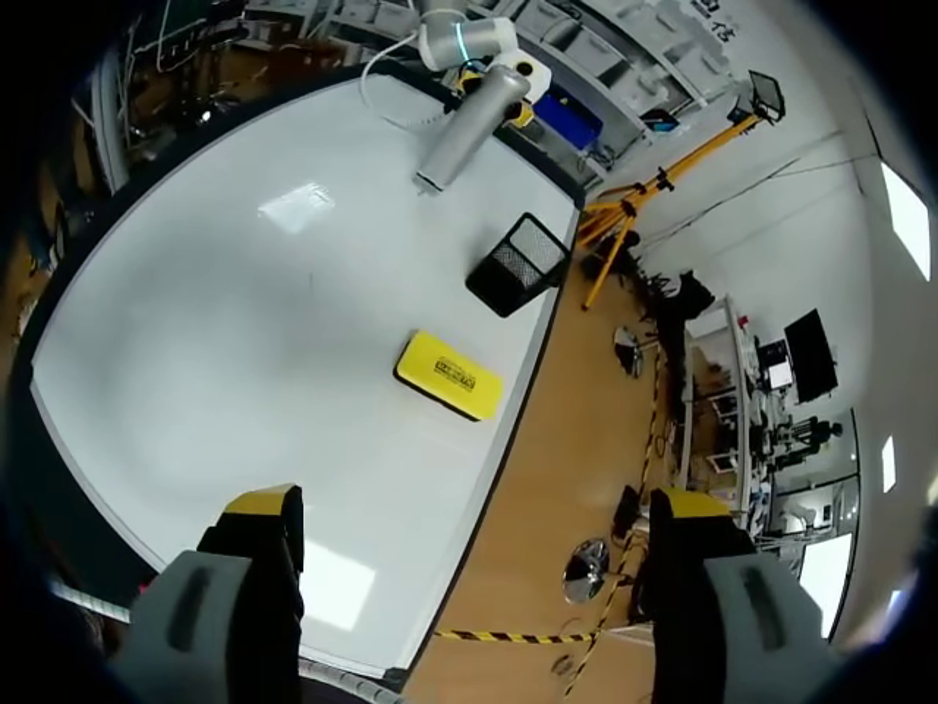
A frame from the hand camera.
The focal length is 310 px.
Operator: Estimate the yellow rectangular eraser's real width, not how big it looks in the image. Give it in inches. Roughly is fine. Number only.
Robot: 2
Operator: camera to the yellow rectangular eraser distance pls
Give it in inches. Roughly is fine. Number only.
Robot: 12
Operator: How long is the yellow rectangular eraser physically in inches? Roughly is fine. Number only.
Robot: 4
